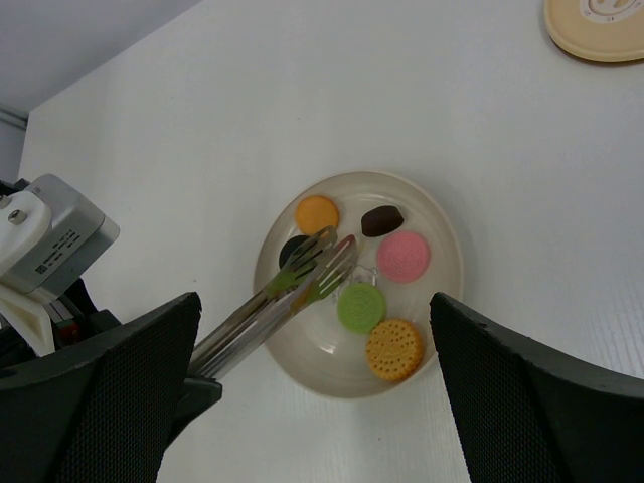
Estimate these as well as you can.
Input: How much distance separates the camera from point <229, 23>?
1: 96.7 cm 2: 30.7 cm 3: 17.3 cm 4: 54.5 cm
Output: 4
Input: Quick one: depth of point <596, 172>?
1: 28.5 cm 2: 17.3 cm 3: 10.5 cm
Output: 1
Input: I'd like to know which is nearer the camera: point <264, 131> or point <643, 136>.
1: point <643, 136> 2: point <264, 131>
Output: 1
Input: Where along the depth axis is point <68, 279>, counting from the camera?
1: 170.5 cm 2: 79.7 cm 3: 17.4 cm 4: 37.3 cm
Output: 3
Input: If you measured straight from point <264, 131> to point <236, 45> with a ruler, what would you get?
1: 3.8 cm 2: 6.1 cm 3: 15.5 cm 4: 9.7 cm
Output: 3
